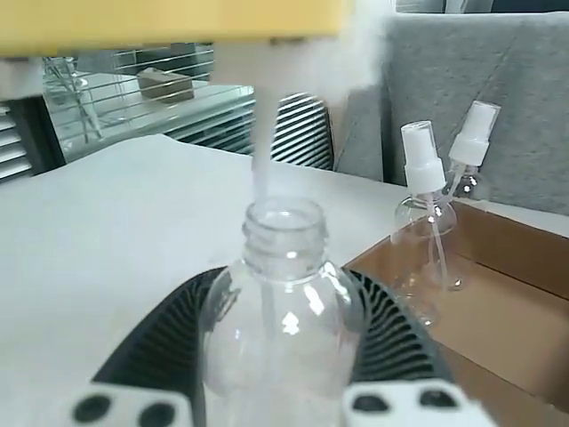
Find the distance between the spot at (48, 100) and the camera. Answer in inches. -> 27.0 in
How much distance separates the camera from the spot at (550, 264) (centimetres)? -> 31.6 cm
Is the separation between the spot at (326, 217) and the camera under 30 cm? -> no
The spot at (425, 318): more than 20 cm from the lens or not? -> yes
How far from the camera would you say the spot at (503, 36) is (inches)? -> 14.7 in
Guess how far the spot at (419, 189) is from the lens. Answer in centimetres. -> 24.5 cm
